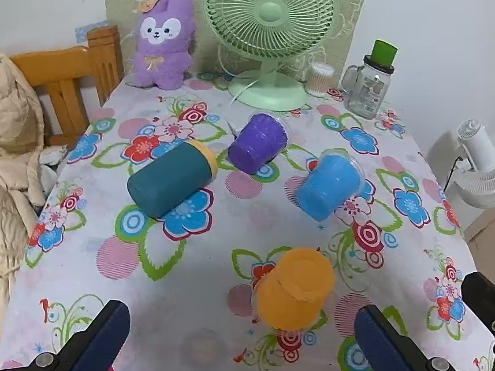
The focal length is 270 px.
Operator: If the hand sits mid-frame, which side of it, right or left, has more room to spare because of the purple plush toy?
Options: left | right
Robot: right
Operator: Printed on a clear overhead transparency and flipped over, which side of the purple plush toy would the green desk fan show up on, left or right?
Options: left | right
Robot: left
